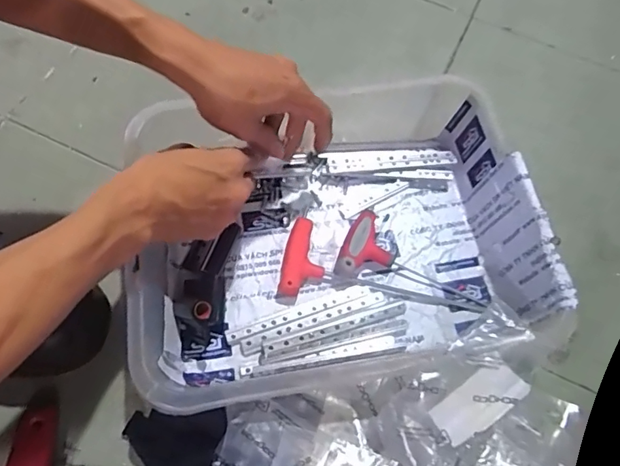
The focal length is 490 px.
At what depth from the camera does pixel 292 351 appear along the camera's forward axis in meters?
0.418

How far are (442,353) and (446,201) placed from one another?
18.9 cm

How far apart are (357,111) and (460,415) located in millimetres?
315

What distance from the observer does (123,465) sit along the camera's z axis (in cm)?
38.3

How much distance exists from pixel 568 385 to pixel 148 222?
1.212 ft

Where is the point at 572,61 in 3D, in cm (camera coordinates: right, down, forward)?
(31.2, -20.4, 58.2)

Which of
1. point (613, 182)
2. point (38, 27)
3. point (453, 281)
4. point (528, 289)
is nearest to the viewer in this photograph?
point (38, 27)

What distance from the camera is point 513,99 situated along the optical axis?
56.3 centimetres

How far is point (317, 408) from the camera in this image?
38.1 centimetres

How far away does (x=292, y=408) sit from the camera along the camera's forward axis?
378 mm

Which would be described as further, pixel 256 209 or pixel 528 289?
pixel 256 209

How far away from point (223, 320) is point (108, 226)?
0.153 metres

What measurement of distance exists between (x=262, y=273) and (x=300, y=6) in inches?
14.48

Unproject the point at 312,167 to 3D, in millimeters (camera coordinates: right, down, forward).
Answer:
(2, -67, 500)

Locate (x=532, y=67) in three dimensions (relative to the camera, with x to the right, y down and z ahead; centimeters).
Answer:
(26.4, -19.6, 58.1)

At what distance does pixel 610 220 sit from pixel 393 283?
232 millimetres

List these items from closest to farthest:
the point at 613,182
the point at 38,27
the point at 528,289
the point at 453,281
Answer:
the point at 38,27
the point at 528,289
the point at 453,281
the point at 613,182

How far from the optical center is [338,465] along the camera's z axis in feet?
1.099

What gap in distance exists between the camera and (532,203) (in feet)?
1.346

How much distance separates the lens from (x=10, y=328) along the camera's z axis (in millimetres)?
256

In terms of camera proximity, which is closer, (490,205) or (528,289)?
(528,289)

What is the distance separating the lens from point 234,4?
61.9cm
